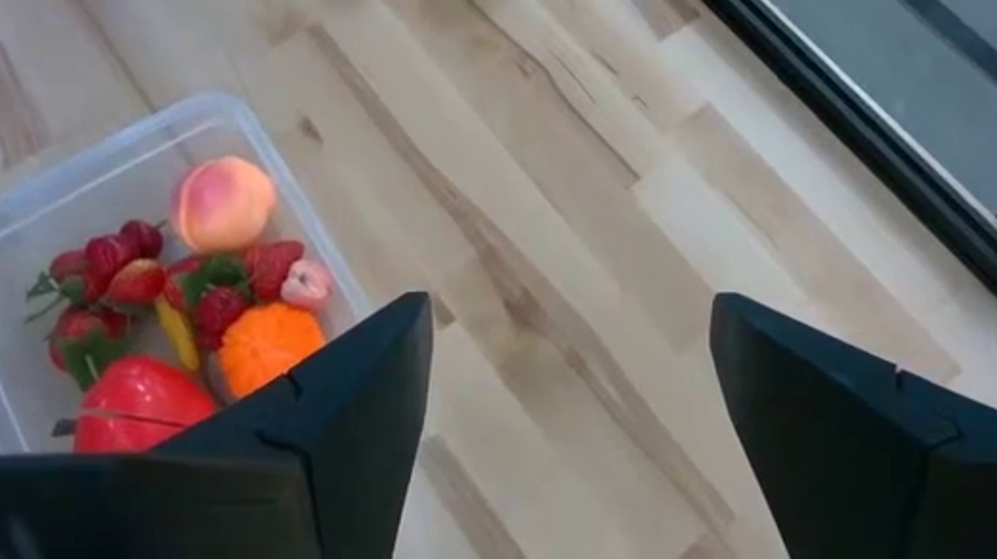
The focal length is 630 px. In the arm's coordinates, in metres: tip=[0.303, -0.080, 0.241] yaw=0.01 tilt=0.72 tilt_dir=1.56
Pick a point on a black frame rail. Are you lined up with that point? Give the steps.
Black frame rail: at (988, 252)
Where the gripper would land if lowered vertically: (541, 410)
Offset right in the image ≈ 0.274 m
Offset up in the image ≈ 0.092 m
Image right, in the arm's axes = (cos(yaw), sin(yaw)) = (cos(0.01), sin(0.01)) = (1.000, 0.010)
Image up, in the arm's axes = (-sin(yaw), cos(yaw)) = (-0.010, 1.000)
Move = offset right × image right + offset up × image up = 0.274 × (1.000, 0.010) + 0.092 × (-0.010, 1.000) = (0.273, 0.095) m
Goal = tip + move = (0.303, -0.080) + (0.273, 0.095) = (0.576, 0.015) m
Length of the move = √(0.273² + 0.095²) = 0.289 m
Lined up (within 0.02 m)? 0.289 ≥ 0.02, so no
